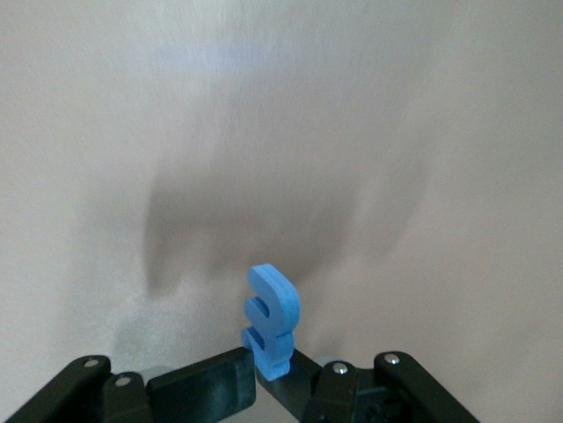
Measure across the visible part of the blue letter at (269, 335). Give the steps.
Actual size ≈ 3.9 cm
Edges: (265, 379), (276, 269)
Size in pixels = sqrt((276 - 265)^2 + (379 - 269)^2) = 111 px
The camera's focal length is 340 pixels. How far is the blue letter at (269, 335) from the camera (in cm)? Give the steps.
Distance = focal length * actual size / size in pixels = 340 * 3.9 / 111 = 11.9 cm
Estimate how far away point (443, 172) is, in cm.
18.4
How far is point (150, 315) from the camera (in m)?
0.17
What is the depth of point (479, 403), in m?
0.23
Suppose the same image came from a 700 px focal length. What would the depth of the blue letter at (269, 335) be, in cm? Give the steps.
Distance = focal length * actual size / size in pixels = 700 * 3.9 / 111 = 24.6 cm
